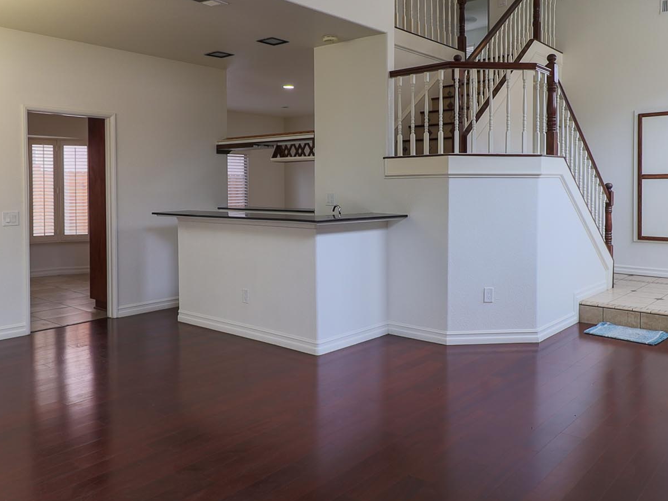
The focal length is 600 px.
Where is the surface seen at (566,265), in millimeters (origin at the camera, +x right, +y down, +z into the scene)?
(2190, 137, 5470)

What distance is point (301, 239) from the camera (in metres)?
4.93

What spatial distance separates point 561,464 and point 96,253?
5454 millimetres

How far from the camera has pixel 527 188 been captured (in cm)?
491

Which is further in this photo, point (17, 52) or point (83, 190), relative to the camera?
point (83, 190)

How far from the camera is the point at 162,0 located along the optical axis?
448 cm

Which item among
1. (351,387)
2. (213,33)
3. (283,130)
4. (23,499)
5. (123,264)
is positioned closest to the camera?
(23,499)

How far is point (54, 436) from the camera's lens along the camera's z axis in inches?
136

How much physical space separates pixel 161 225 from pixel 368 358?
317 centimetres

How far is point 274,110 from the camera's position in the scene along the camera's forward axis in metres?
12.0

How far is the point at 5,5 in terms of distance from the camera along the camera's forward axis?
4698 mm

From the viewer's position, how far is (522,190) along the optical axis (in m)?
4.92

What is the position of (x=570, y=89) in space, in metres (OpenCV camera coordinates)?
(3.18, -2.16, 7.67)

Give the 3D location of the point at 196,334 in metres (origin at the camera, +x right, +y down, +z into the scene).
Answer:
(-1.24, 0.76, 5.70)

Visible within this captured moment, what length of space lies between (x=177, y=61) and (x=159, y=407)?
425 cm

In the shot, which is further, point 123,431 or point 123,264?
point 123,264

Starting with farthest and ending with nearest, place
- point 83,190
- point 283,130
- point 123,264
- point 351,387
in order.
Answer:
1. point 283,130
2. point 83,190
3. point 123,264
4. point 351,387

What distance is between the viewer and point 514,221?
4.97 m

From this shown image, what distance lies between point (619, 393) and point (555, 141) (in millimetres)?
2266

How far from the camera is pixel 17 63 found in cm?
550

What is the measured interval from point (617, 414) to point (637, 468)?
2.33 feet

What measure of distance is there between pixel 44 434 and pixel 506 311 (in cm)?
348

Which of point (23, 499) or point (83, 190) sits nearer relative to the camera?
point (23, 499)
